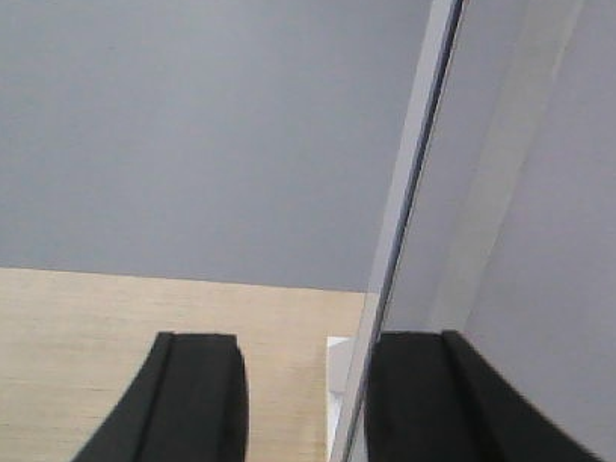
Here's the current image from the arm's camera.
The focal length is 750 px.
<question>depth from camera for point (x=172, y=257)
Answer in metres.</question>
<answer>about 1.47 m</answer>
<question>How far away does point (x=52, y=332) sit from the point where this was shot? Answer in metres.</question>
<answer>about 1.30 m</answer>
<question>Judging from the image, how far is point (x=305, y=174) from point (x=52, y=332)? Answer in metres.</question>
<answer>about 0.66 m</answer>
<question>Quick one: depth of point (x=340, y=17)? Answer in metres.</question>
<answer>about 2.25 m</answer>
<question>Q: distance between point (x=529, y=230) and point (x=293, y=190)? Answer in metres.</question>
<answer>about 1.18 m</answer>
